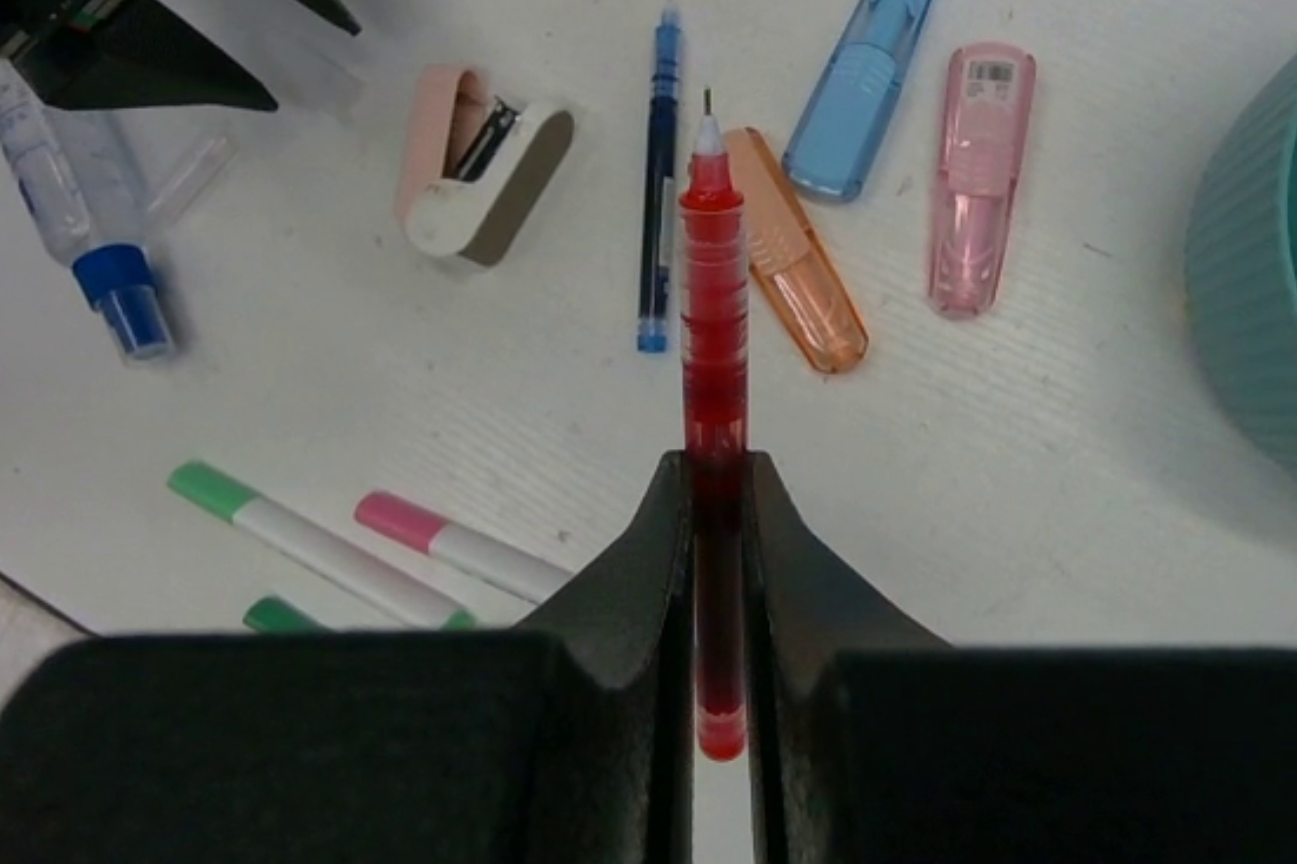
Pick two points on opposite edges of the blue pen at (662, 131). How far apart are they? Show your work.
Real span ≈ 11.8 cm
Edges: (652, 352), (669, 6)
Span in the image = √((669 - 652)² + (352 - 6)²) = 346 px
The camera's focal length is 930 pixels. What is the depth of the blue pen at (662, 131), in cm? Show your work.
Distance = focal length · real span / span in the image = 930 · 11.8 / 346 = 31.7 cm
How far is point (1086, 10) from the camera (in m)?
0.296
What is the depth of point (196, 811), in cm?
3.0
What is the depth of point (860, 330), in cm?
28.9
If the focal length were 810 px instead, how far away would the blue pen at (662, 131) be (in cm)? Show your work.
Distance = focal length · real span / span in the image = 810 · 11.8 / 346 = 27.6 cm
